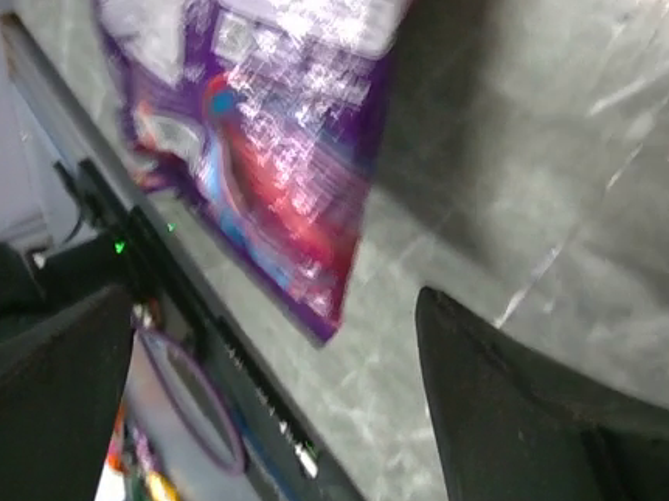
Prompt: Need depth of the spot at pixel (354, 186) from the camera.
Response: 16.4 cm

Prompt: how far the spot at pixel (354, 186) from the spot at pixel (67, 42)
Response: 37.3 cm

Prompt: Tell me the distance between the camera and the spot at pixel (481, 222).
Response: 18.8 cm

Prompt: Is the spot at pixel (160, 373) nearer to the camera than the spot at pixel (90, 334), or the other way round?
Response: the spot at pixel (90, 334)

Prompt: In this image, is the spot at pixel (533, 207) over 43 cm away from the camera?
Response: no

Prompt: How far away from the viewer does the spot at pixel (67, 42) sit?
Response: 44.1 cm

